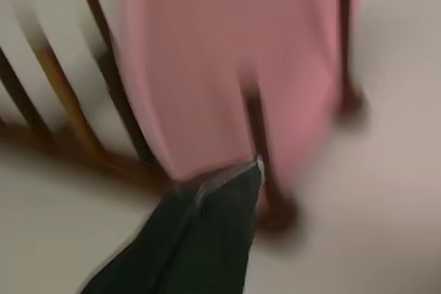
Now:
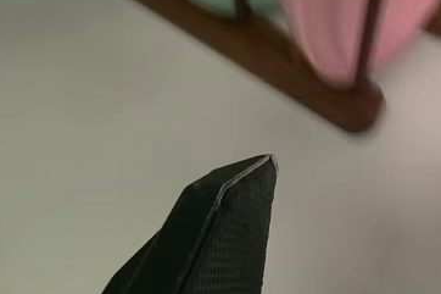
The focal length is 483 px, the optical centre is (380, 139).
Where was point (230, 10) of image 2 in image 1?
[137, 158]
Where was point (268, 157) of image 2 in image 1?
on the gripper
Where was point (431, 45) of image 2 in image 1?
[341, 139]
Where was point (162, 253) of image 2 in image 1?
on the gripper
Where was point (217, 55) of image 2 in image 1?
[135, 202]
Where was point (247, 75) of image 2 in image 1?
hidden
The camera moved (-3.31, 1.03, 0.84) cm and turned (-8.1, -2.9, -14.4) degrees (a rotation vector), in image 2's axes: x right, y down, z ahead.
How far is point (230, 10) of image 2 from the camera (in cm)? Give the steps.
Same point in image 1: (137, 158)
Lens distortion: small
With the camera's turn undone = (137, 158) rotated by (8.1, 2.9, 14.4) degrees = (175, 33)
Disparity in x = 175 - 230 = -55 px
Pixels from centre = 175 - 380 = -205 px
Depth = (focal length × move right - pixels from centre × move ahead) / disparity = (483 × (-3.31) - (-205) × 0.84) / (-55) = (-1598.73 - (-172.2)) / (-55) = -1426.53 / (-55) = 25.9 cm
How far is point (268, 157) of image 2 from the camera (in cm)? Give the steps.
Same point in image 1: it moves with the camera, so can't triangulate
Depth by eye ≈ 9.9 cm
